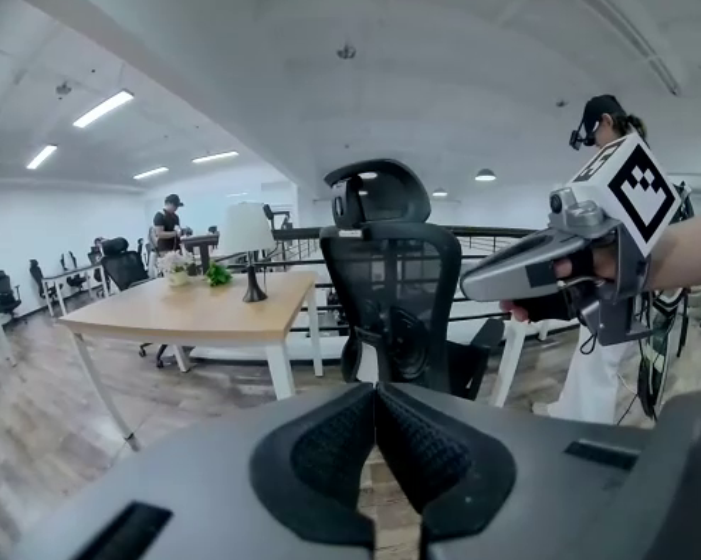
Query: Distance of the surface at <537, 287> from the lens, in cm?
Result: 13.6
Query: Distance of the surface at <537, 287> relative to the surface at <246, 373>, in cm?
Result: 193.7
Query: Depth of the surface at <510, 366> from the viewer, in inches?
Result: 31.1
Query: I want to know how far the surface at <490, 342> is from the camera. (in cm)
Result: 65.5
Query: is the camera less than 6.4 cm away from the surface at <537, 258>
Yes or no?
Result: no
